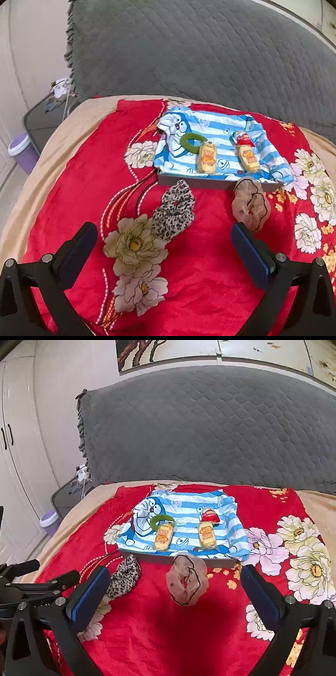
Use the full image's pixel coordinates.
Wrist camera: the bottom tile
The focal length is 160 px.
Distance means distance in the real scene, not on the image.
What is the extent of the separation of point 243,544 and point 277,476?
0.52 m

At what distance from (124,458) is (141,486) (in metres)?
0.20

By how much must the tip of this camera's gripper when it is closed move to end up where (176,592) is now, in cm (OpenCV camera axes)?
(0.6, 12.3, 16.3)

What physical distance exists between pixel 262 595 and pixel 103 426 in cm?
92.6

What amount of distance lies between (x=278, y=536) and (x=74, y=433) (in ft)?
5.19

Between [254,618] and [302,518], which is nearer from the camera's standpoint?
[254,618]

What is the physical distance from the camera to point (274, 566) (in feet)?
0.95

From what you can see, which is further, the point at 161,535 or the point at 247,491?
the point at 247,491

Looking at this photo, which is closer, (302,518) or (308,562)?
(308,562)

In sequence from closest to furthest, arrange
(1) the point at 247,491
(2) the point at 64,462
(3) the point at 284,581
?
(3) the point at 284,581
(1) the point at 247,491
(2) the point at 64,462

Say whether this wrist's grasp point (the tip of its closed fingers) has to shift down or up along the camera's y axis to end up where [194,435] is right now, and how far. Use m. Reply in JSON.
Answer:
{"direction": "up", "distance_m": 0.377}

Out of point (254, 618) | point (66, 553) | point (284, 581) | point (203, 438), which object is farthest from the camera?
point (203, 438)

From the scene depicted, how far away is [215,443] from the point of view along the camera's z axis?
0.65m

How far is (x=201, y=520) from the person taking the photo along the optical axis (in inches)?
17.85

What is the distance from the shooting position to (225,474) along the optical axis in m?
0.70

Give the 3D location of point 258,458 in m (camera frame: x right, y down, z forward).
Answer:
(0.405, -0.234, 0.615)

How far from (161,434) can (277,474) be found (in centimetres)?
57.6

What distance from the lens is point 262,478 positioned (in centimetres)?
64.5

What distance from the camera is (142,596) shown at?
0.31 m

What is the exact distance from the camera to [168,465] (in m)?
0.75

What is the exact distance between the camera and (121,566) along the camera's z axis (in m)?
0.37

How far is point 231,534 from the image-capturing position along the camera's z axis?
380 millimetres

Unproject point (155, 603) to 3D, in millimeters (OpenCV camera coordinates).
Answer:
(-30, 201, 292)

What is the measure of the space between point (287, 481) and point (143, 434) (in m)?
0.73

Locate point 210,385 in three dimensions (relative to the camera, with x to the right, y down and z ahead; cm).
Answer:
(17.7, -54.4, 52.8)

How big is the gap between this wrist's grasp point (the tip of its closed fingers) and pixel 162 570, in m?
0.26

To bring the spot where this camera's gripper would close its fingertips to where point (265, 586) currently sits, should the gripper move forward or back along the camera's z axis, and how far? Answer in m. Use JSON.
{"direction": "back", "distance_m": 0.053}
